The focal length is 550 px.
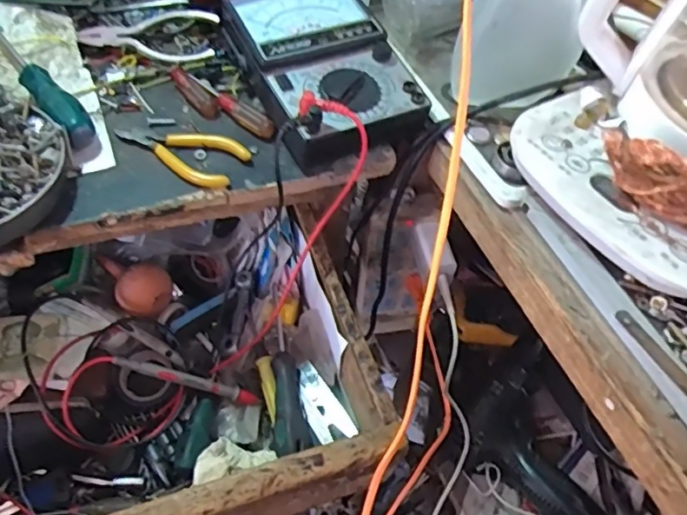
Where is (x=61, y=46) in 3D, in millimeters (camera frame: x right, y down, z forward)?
(-238, -178, 441)

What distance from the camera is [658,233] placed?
34.2cm

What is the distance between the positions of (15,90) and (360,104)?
27.7 centimetres

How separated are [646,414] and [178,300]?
1.287 feet

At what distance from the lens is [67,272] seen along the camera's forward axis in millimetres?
493

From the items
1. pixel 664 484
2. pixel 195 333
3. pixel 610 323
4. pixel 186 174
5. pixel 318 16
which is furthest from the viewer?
pixel 195 333

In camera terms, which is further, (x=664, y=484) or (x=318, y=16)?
(x=318, y=16)

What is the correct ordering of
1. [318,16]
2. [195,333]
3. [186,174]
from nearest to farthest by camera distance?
[186,174] → [318,16] → [195,333]

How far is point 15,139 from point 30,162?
1.08 inches

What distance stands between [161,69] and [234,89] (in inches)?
2.57

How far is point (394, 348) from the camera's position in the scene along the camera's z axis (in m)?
0.752

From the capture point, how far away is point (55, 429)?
1.333 ft

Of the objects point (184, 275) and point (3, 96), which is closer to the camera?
point (3, 96)

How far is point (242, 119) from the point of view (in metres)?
0.426

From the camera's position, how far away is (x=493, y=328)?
0.702m

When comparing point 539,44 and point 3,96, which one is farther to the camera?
point 539,44

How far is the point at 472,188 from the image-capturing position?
40.5 centimetres

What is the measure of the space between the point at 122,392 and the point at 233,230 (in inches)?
7.05

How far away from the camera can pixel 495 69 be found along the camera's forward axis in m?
0.405

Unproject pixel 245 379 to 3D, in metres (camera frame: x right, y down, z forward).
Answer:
(-0.091, 0.111, 0.503)

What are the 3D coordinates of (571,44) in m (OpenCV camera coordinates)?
(0.167, -0.157, 0.410)

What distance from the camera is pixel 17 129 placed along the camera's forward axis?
1.197 feet

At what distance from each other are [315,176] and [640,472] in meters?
0.268
